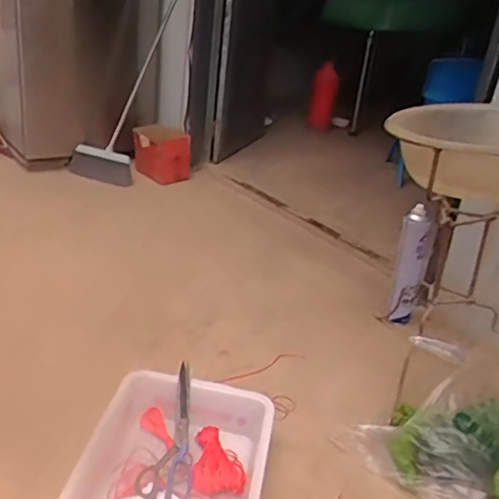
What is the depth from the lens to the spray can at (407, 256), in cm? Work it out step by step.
Edge pixels: (423, 204), (400, 323)
Real span across the line of sight ≈ 30.8 cm
Span in the image = sqrt((423 - 400)^2 + (323 - 204)^2) = 121 px
Focal length ≈ 580 px
Distance = focal length * real span / span in the image = 580 * 30.8 / 121 = 147.6 cm
